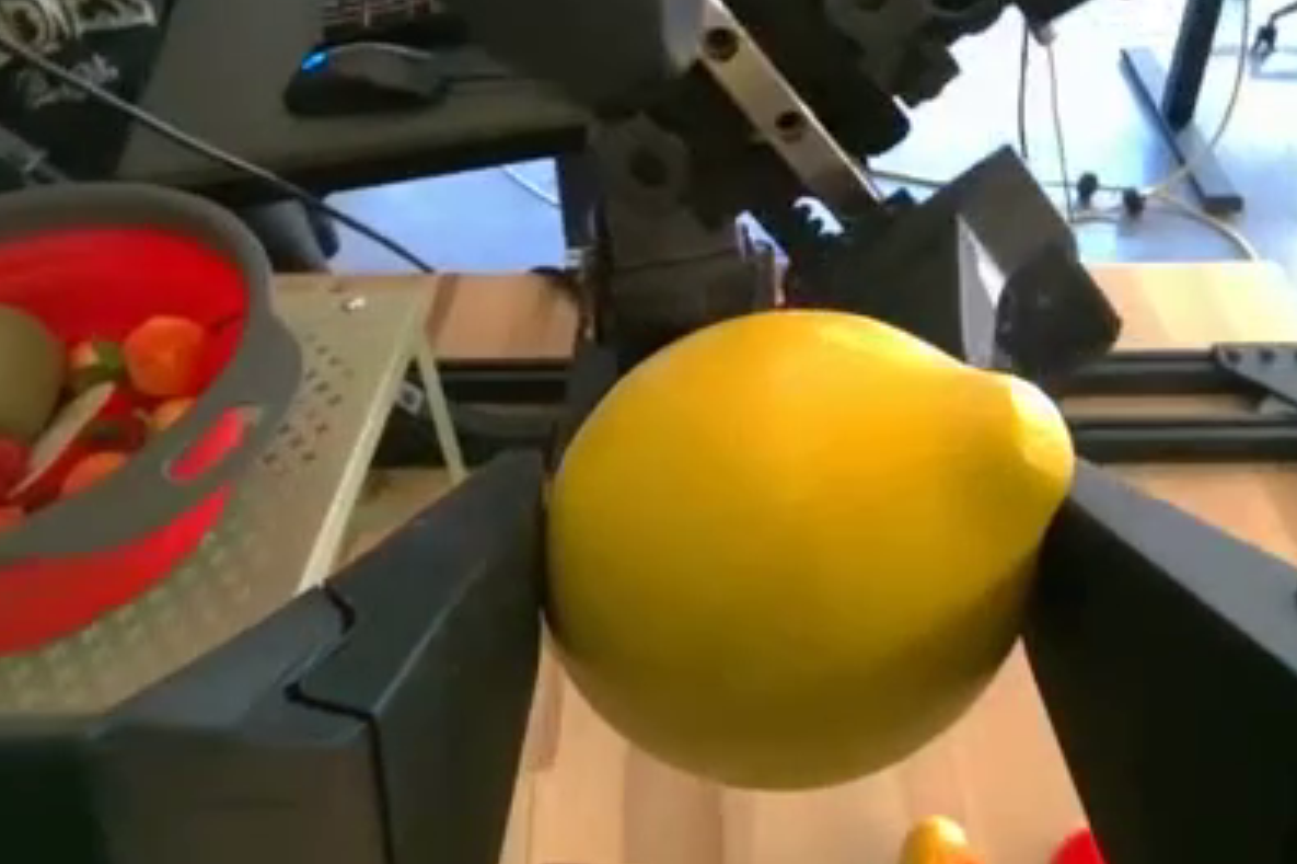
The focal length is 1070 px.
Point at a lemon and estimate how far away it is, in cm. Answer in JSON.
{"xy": [812, 481], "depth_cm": 7.9}
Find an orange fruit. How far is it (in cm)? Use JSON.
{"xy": [162, 349], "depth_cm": 39.2}
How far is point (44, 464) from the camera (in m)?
0.361
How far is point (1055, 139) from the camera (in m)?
2.511
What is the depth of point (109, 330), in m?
0.424
